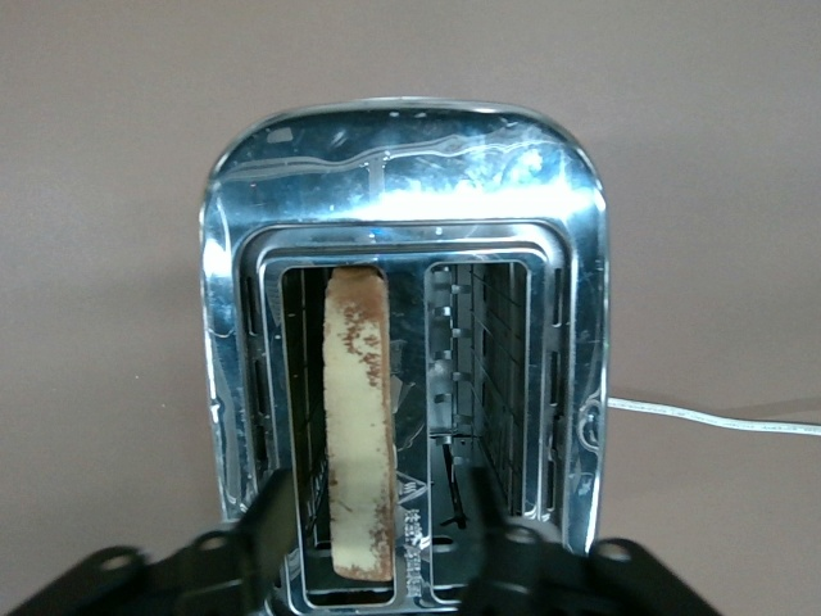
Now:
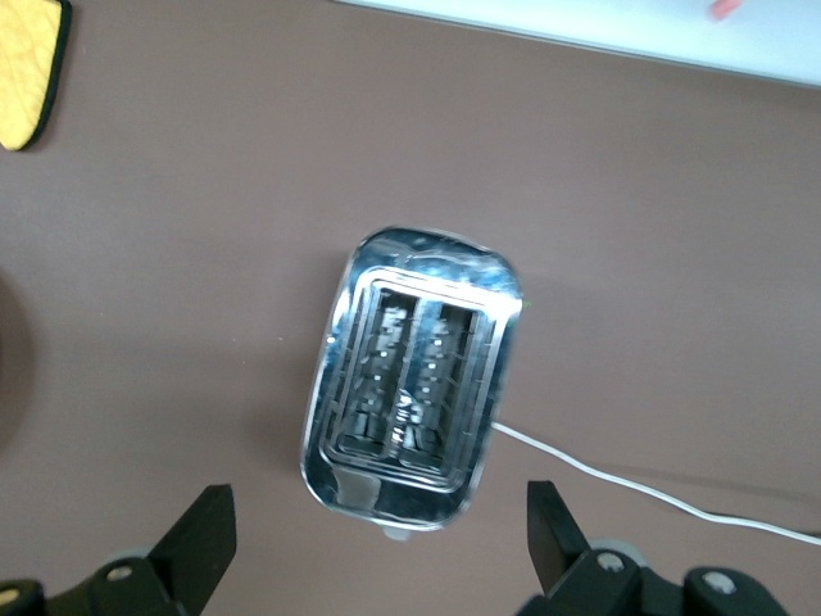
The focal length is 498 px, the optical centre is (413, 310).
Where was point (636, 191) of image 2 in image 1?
out of view
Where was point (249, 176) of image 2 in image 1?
[54, 105]
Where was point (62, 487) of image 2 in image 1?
out of view
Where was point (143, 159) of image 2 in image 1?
out of view
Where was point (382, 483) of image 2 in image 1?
out of view
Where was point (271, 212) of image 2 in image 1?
[115, 158]
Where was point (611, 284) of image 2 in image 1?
[719, 117]
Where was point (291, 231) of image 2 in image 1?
[160, 181]
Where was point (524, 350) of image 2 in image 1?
hidden
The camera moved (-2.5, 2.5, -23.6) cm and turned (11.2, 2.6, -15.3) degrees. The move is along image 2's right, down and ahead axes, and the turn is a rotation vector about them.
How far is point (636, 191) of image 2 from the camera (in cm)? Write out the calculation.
Same point in image 1: out of view, so can't triangulate
Depth by eye ≈ 59.8 cm
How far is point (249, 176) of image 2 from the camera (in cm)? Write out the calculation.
Same point in image 1: (54, 105)
Lens distortion: small
Without the rotation = (54, 105) rotated by (-11.2, -2.6, 15.3) degrees = (100, 122)
Shift in x = 100 − 249 = -149 px
Pixels from centre = 100 − 413 = -313 px
Depth = (focal length × move right − pixels from centre × move ahead) / shift = (498 × (-2.5) − (-313) × (-23.6)) / (-149) = (-1245 − 7386.8) / (-149) = -8631.8 / (-149) = 57.9 cm
